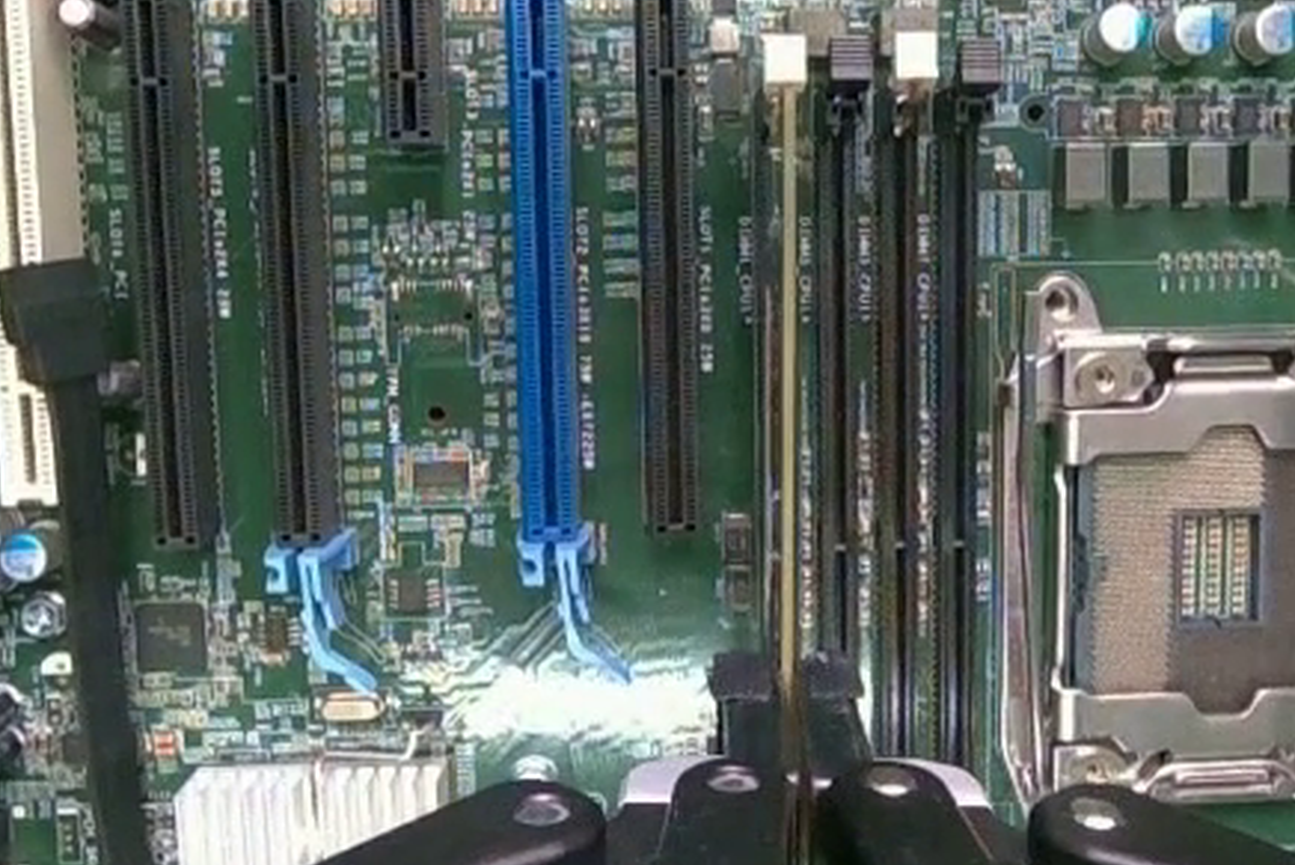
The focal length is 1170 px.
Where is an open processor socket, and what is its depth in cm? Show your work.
Pixel: (1213, 563)
Opposite edges: (1214, 334), (1214, 801)
Size in pixels = 801 - 334 = 467 px
Physical size: about 8.3 cm
Distance = focal length * physical size / size in pixels = 1170 * 8.3 / 467 = 20.8 cm
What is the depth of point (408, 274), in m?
0.198
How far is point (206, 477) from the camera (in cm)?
19.6
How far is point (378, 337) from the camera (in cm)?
19.8
